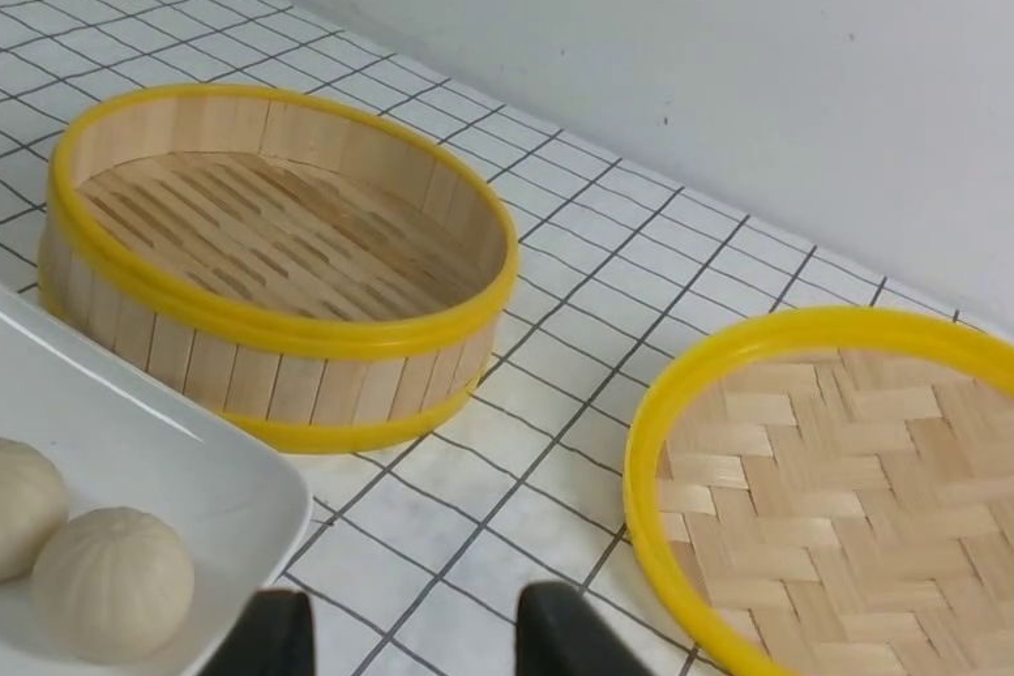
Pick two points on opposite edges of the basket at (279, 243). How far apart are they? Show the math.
Physical size ≈ 22.3 cm
Edges: (67, 131), (481, 368)
Size in pixels = sqrt((481 - 67)^2 + (368 - 131)^2) = 477 px
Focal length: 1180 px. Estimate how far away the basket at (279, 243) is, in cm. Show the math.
Distance = focal length * physical size / size in pixels = 1180 * 22.3 / 477 = 55.2 cm
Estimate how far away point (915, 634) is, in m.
0.470
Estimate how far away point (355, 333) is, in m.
0.474
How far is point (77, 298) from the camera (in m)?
0.509
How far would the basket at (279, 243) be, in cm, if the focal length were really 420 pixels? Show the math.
Distance = focal length * physical size / size in pixels = 420 * 22.3 / 477 = 19.6 cm
